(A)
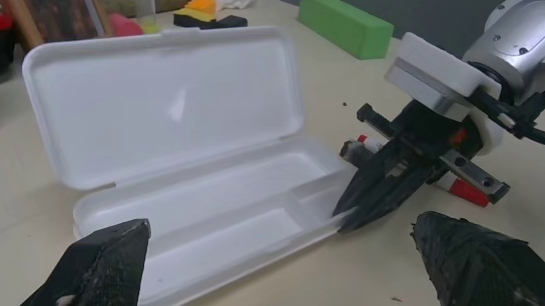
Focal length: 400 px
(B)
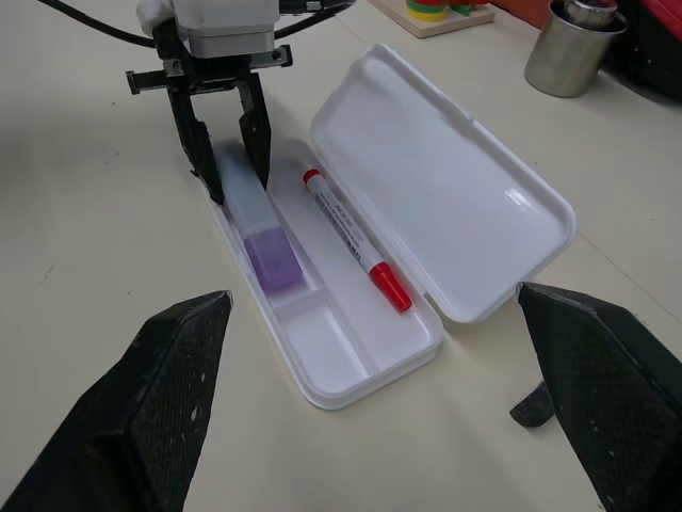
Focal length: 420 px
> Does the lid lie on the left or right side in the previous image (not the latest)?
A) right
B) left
B
